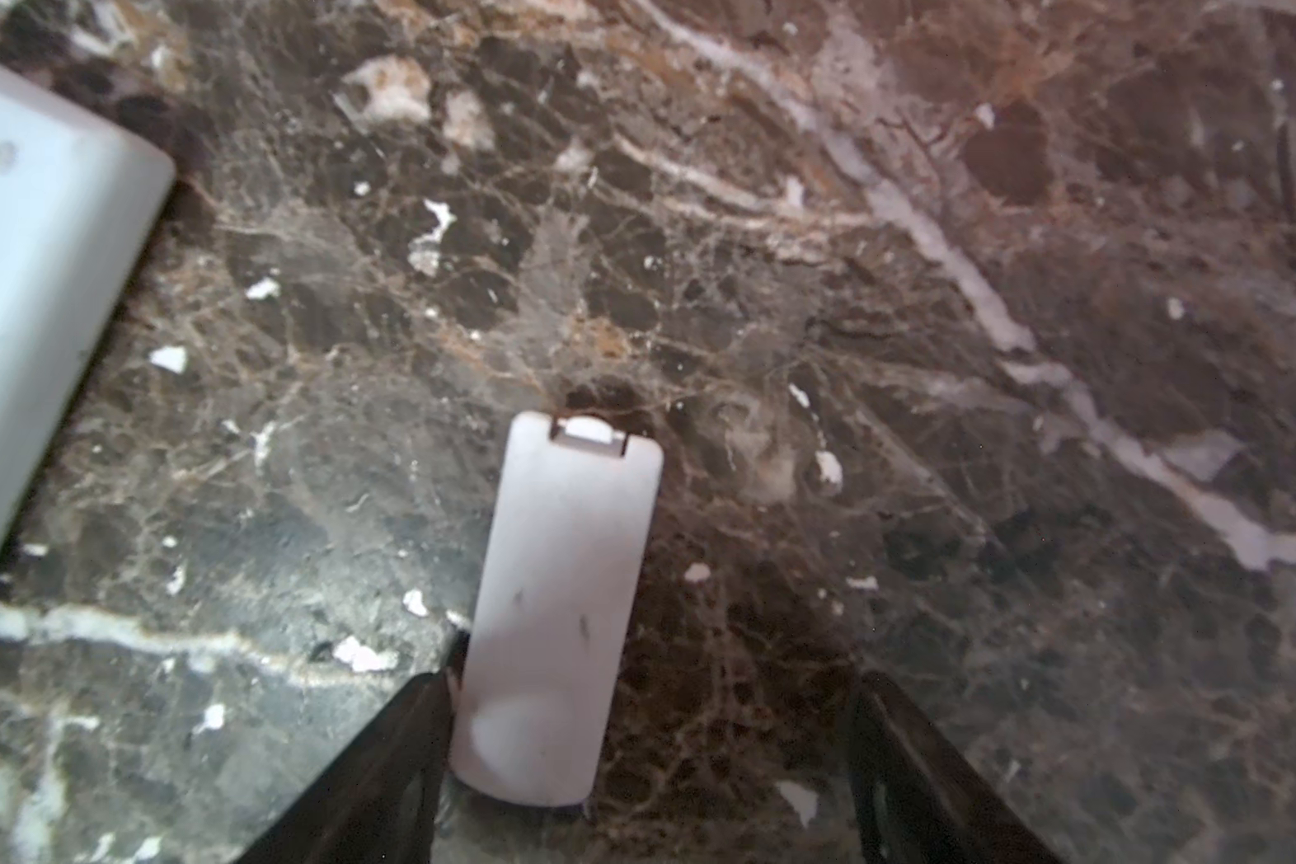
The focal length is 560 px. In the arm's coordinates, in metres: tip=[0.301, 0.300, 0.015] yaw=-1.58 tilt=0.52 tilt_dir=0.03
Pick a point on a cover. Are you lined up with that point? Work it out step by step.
Cover: at (558, 612)
Going straight down, the gripper lands at: (638, 694)
Gap right in the picture ≈ -0.013 m
Gap up in the picture ≈ 0.016 m
Picture right, in the arm's axes = (cos(yaw), sin(yaw)) = (cos(-1.58), sin(-1.58)) = (-0.009, -1.000)
Picture up, in the arm's axes = (-sin(yaw), cos(yaw)) = (1.000, -0.009)
Move = gap right * picture right + gap up * picture up = -0.013 * (-0.009, -1.000) + 0.016 * (1.000, -0.009) = (0.016, 0.013) m
New position = tip + move = (0.301, 0.300) + (0.016, 0.013) = (0.317, 0.313) m
Length of the move = sqrt(0.016^2 + 0.013^2) = 0.021 m
Lined up (within 0.02 m)? 0.021 >= 0.02, so no
